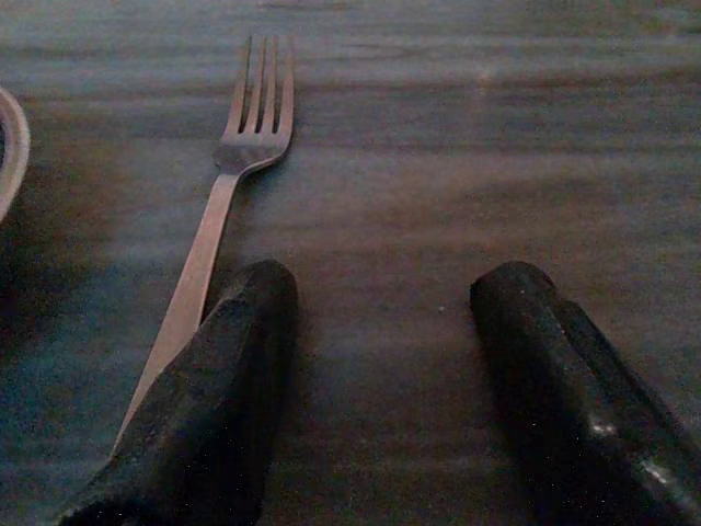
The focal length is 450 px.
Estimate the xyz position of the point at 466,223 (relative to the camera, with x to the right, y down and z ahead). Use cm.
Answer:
(3.3, -1.0, 12.3)

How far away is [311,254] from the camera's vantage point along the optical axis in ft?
0.38

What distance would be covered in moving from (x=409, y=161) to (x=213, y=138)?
6.5 centimetres

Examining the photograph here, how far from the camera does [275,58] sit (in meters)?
0.18

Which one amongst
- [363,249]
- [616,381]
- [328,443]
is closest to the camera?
[616,381]

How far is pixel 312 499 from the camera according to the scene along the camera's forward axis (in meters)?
0.08

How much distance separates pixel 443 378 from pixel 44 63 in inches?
7.94

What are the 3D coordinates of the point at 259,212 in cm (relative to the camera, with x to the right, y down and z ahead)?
(-2.5, -1.3, 12.6)

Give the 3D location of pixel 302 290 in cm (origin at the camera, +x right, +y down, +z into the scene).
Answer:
(-1.1, 0.8, 10.9)

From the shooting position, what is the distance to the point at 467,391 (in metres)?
0.09

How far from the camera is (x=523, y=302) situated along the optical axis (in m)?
0.08

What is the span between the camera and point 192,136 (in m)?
0.15

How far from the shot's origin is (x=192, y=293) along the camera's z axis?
103mm

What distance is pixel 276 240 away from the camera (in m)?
0.12

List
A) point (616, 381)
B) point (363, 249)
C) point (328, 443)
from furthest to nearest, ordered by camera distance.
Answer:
point (363, 249), point (328, 443), point (616, 381)

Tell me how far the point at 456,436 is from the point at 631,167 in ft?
0.34

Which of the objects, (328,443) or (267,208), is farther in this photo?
(267,208)

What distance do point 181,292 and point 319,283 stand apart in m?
0.03

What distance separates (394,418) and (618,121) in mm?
130

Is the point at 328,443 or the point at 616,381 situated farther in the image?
the point at 328,443

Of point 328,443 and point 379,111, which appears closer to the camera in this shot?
point 328,443

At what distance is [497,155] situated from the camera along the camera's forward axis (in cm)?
14.1

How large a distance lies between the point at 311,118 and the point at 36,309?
0.323 ft
